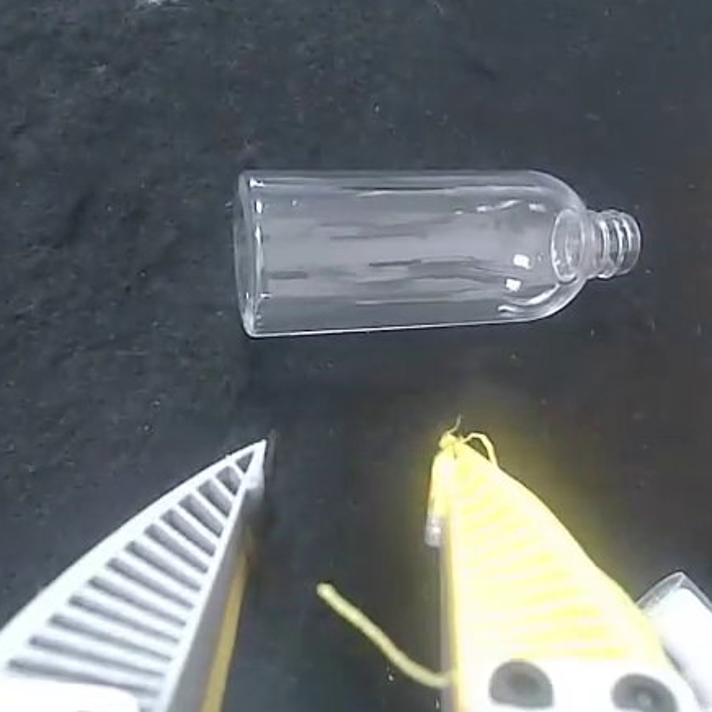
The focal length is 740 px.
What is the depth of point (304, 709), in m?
0.17
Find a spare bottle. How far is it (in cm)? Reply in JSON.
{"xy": [402, 253], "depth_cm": 19.5}
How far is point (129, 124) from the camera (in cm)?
23.7
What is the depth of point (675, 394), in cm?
22.5
